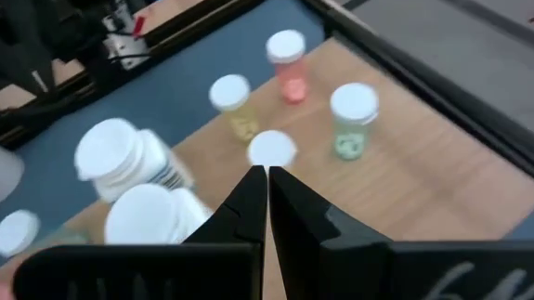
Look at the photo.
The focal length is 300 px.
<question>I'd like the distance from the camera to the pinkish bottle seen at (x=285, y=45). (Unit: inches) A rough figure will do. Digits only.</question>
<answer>8</answer>
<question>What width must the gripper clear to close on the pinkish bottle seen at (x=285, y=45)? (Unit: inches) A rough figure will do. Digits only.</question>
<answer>1</answer>
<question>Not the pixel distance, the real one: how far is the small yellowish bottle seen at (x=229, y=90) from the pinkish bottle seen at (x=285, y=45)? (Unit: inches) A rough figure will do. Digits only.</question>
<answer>2</answer>
